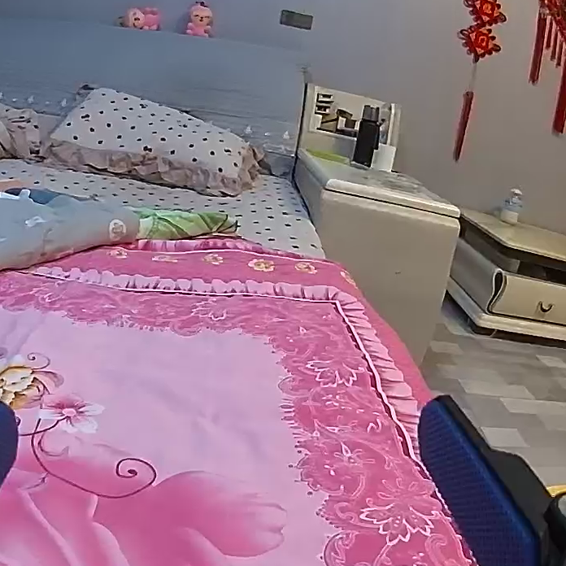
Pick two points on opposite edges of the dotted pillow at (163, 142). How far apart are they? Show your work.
Real size: about 77.7 cm
Endpoints: (61, 123), (257, 160)
Size in the image = sqrt((257 - 61)^2 + (160 - 123)^2) = 199 px
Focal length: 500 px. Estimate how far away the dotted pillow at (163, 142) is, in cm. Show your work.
Depth = focal length * real size / size in the image = 500 * 77.7 / 199 = 195.2 cm
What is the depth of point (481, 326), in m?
2.014
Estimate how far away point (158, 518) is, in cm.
34.1
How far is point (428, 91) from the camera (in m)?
2.362
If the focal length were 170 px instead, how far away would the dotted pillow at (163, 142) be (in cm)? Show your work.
Depth = focal length * real size / size in the image = 170 * 77.7 / 199 = 66.4 cm
